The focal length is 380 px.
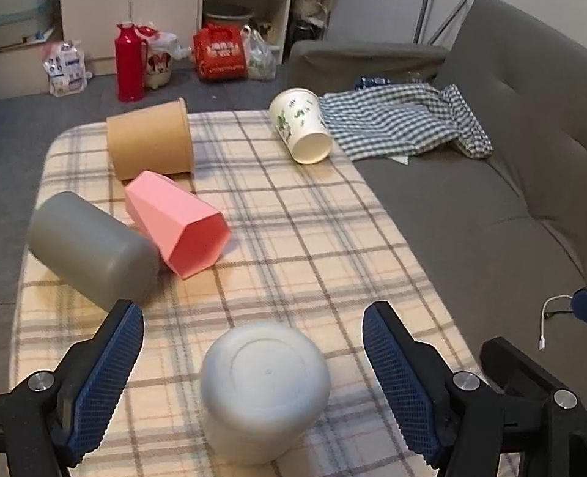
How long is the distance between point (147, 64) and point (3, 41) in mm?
763

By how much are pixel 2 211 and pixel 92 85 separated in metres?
0.917

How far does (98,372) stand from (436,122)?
1.012 metres

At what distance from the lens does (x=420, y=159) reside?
0.924 metres

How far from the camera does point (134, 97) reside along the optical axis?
1488 millimetres

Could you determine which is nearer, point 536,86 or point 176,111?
point 176,111

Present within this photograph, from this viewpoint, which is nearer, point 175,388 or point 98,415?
point 98,415

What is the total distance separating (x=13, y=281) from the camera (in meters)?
0.796

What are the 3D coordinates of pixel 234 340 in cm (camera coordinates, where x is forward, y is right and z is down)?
(18.9, -3.0, 5.3)

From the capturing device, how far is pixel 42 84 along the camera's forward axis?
4.669ft

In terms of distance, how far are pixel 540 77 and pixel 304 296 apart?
93.8 cm

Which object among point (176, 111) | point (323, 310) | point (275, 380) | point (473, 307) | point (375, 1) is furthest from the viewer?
point (375, 1)

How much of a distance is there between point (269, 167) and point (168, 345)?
10.14 inches

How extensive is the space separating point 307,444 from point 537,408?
0.690 feet

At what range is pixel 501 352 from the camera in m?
0.136

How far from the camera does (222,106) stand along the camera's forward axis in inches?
61.61

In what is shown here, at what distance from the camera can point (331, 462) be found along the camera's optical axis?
9.48 inches

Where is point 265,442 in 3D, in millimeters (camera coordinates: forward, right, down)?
(171, -12, 104)

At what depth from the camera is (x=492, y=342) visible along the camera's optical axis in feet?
0.459

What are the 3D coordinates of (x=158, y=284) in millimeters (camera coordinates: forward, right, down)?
(316, -118, 42)

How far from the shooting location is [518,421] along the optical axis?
72 mm

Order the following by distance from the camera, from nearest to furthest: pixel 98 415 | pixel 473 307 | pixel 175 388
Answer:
1. pixel 98 415
2. pixel 175 388
3. pixel 473 307

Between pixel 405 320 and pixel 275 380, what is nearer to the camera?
pixel 275 380
